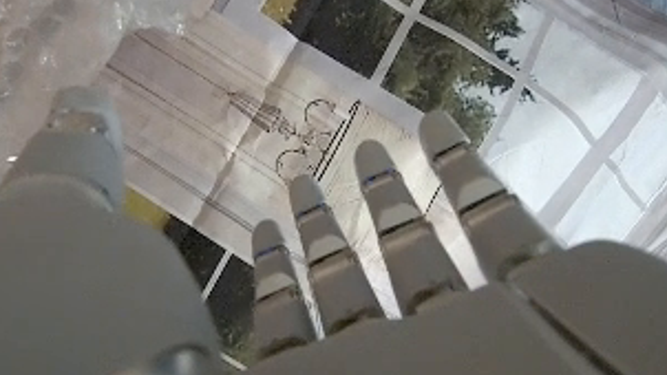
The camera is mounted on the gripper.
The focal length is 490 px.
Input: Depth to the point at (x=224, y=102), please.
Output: approx. 45 cm
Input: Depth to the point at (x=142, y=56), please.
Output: approx. 45 cm
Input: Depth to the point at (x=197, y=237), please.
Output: approx. 43 cm
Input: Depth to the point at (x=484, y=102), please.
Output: approx. 50 cm
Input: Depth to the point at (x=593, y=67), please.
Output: approx. 55 cm
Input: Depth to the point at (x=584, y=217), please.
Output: approx. 59 cm
